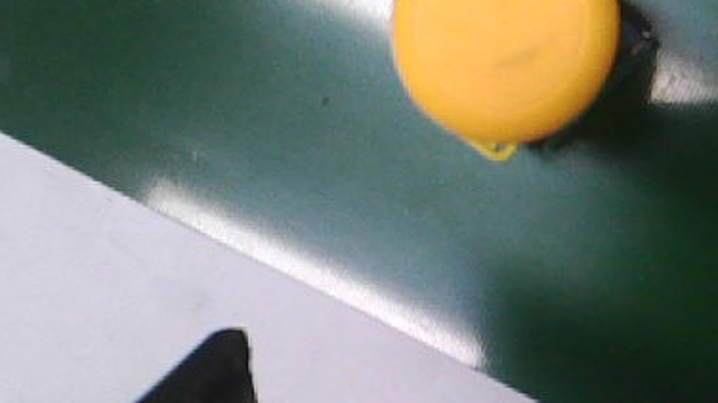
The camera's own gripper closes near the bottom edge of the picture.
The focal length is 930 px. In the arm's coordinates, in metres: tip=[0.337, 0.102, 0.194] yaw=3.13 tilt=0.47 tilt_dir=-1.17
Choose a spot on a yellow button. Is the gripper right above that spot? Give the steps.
Yellow button: at (506, 4)
Going straight down, the gripper lands at: (586, 302)
Gap right in the picture: about -0.001 m
Gap up in the picture: about 0.053 m
Picture right, in the arm's axes = (cos(yaw), sin(yaw)) = (cos(3.13), sin(3.13)) = (-1.000, 0.012)
Picture up, in the arm's axes = (-sin(yaw), cos(yaw)) = (-0.012, -1.000)
Move = gap right * picture right + gap up * picture up = -0.001 * (-1.000, 0.012) + 0.053 * (-0.012, -1.000) = (0.000, -0.053) m
Goal = tip + move = (0.337, 0.102) + (0.000, -0.053) = (0.337, 0.049) m
Length of the move = sqrt(0.000^2 + (-0.053)^2) = 0.053 m
Lined up (within 0.02 m)? 0.053 >= 0.02, so no
